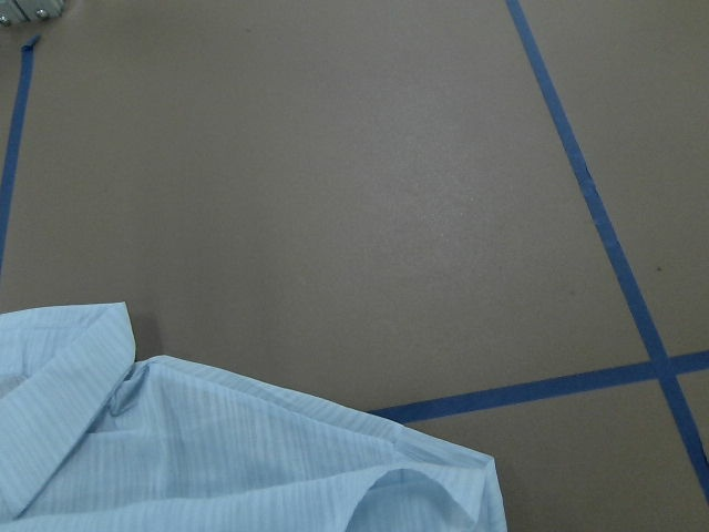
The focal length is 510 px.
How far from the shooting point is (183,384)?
0.972 feet

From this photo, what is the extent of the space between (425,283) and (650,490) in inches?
6.22

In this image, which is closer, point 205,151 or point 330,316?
point 330,316

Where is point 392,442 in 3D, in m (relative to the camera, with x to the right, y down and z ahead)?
(0.020, 0.095, 0.273)

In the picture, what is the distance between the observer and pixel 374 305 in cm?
31.0

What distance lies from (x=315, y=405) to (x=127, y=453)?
10.6 cm

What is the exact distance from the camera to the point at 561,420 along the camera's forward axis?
275 mm

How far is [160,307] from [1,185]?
0.545 feet

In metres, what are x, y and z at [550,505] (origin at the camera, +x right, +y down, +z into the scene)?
(0.098, 0.122, 0.258)

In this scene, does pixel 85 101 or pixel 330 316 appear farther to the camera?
pixel 85 101

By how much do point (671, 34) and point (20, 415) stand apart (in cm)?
51.3

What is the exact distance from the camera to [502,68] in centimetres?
38.4

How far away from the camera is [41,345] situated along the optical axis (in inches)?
12.34

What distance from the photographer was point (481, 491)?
10.18 inches

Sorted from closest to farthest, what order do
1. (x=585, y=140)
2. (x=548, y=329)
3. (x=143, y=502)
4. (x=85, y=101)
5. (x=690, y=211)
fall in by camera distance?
(x=143, y=502) → (x=548, y=329) → (x=690, y=211) → (x=585, y=140) → (x=85, y=101)

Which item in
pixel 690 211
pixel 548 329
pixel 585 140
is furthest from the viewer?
pixel 585 140

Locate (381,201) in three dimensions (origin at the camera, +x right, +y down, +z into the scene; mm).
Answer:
(17, -42, 341)

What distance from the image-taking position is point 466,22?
40.6 cm

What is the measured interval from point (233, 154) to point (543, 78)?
0.766ft

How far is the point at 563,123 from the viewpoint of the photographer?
0.358 metres

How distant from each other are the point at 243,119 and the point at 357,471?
25.7cm

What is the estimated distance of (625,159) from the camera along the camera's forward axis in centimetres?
34.2

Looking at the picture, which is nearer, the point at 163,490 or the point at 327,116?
the point at 163,490
